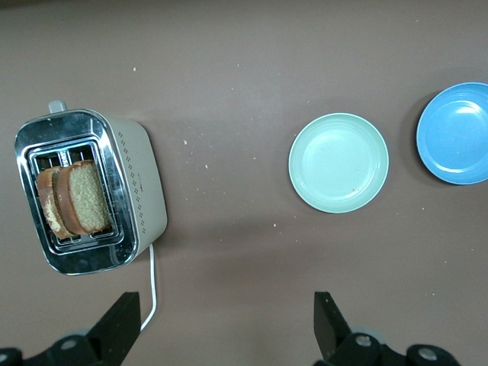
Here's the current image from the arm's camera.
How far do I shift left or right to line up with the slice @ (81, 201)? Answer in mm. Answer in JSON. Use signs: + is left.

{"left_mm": 224}

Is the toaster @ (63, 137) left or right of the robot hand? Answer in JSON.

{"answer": "left"}

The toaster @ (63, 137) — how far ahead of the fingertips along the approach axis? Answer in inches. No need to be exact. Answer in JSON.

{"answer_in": 11}

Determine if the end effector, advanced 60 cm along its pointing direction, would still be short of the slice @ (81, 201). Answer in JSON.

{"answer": false}

